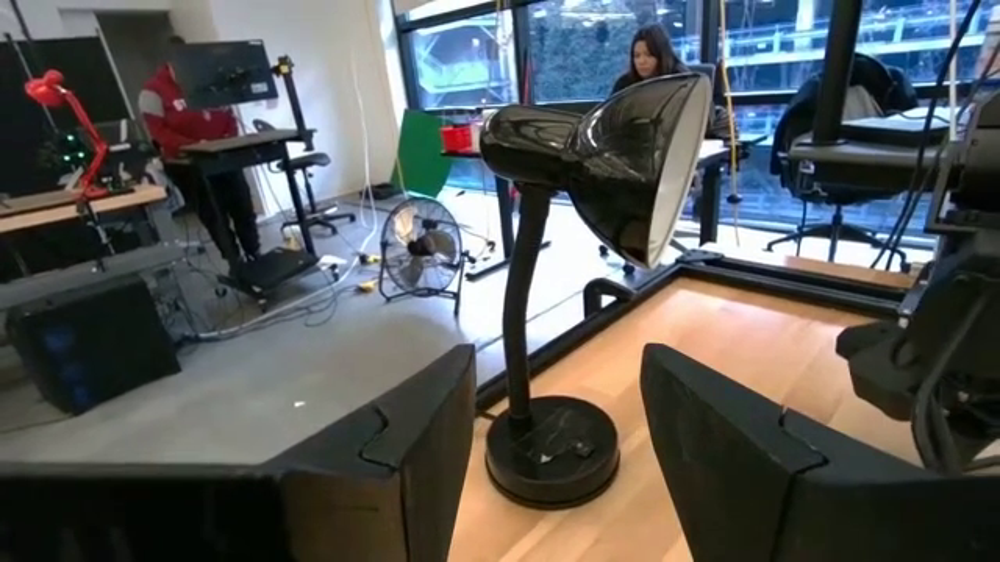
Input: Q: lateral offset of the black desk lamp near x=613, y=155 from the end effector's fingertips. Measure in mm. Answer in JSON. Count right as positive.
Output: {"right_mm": 59}
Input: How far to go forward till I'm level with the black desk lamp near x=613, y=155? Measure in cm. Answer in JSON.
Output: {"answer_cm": 24.1}
